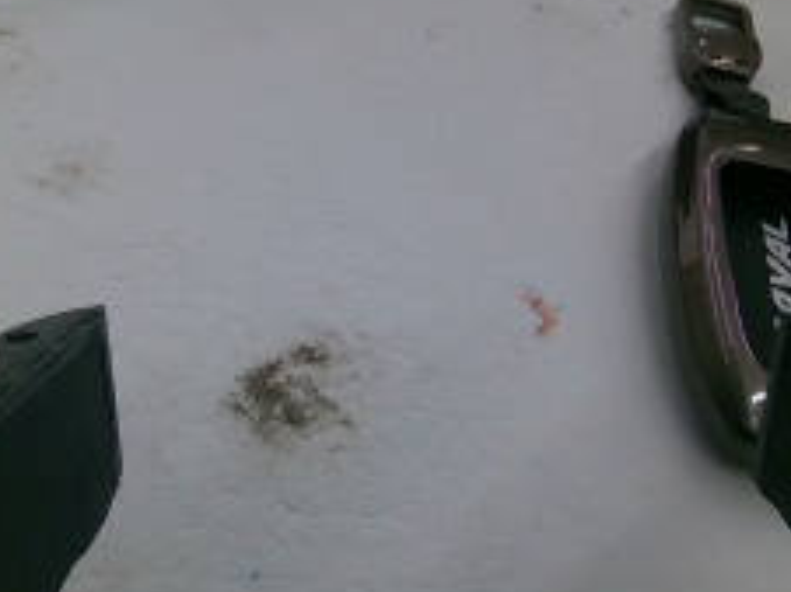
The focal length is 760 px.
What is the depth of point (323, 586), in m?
0.126
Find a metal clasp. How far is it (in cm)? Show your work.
Position in the image: (719, 47)
Edges: (677, 43), (757, 43)
Span in pixels = 757 - 677 = 80 px
Actual span ≈ 2.2 cm
Distance = focal length × actual span / span in pixels = 760 × 2.2 / 80 = 20.9 cm
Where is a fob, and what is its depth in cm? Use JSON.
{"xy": [764, 246], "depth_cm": 16.1}
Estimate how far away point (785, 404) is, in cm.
9.4
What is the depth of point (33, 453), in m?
0.077
